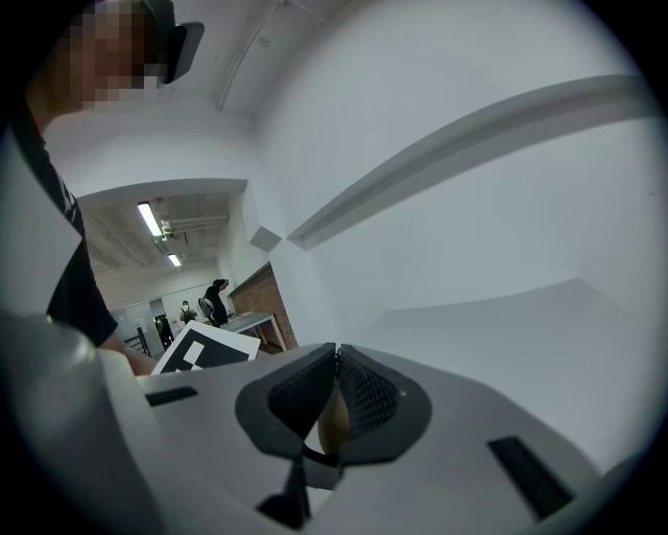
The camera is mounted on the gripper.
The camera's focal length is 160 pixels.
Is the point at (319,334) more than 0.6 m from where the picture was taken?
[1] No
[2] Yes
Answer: 2
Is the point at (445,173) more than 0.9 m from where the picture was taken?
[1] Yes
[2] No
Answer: 2
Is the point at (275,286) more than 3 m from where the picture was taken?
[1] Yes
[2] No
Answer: 2
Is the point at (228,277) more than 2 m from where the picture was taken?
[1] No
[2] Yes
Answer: 2
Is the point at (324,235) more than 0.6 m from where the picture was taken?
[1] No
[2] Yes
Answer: 2
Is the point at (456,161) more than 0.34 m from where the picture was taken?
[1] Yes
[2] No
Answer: 1
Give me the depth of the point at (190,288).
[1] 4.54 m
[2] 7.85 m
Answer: 1
